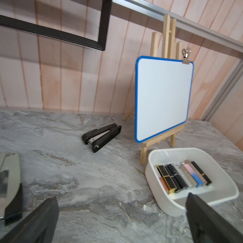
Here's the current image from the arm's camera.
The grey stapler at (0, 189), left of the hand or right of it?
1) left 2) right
1
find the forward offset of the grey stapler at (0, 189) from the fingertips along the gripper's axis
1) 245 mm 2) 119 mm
2
